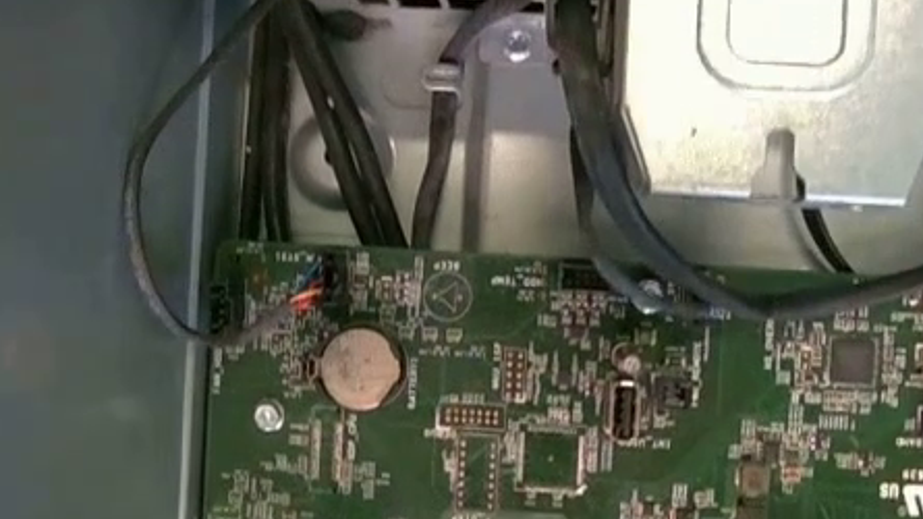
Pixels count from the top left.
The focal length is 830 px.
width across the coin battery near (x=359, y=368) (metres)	0.02
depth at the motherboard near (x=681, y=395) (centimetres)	20
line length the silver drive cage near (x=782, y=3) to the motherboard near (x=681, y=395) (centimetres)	10
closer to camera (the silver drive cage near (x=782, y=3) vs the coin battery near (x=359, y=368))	silver drive cage
